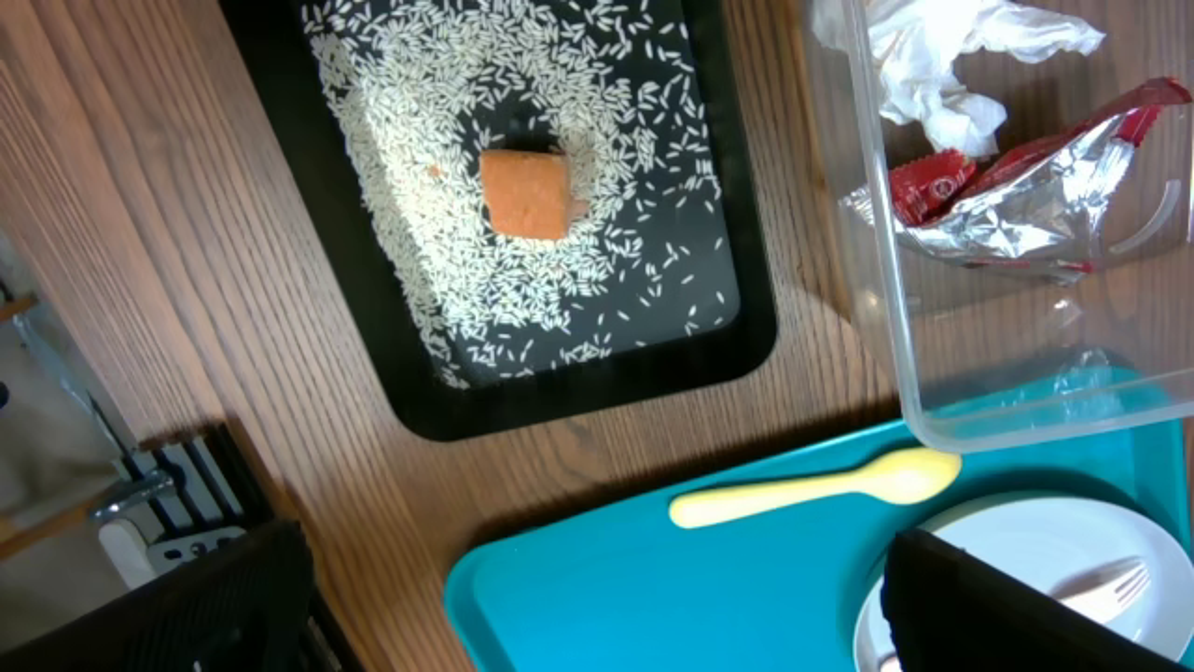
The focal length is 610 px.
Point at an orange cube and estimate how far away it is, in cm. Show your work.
Location: (525, 176)
Endpoints: (484, 191), (570, 199)
Size in pixels = sqrt((570 - 484)^2 + (199 - 191)^2) = 86 px
Actual size ≈ 3.8 cm
Distance = focal length * actual size / size in pixels = 610 * 3.8 / 86 = 27.0 cm
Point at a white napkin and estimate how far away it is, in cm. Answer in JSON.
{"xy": [926, 30], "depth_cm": 22.1}
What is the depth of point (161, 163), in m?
0.297
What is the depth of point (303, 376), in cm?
33.5
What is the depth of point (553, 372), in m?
0.323
